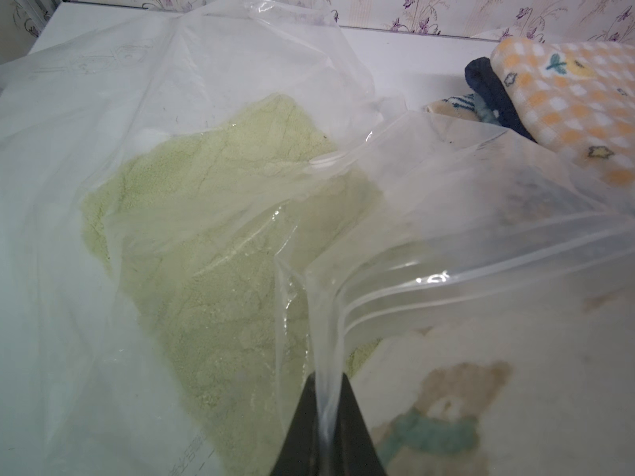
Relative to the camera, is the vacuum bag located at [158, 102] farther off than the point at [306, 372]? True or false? true
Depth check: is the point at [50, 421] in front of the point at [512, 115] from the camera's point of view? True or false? true
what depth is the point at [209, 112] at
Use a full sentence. The range from the camera to the point at [209, 112] is 34.2 cm.
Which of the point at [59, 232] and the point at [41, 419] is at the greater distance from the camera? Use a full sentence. Seen from the camera, of the point at [59, 232] and the point at [41, 419] the further one is the point at [59, 232].
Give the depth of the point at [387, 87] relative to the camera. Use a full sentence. In camera coordinates, the point at [387, 87] has a depth of 40.1 cm.
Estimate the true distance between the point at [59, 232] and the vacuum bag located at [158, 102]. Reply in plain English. Straight-line distance, the point at [59, 232] to the vacuum bag located at [158, 102]: 18.2 cm.
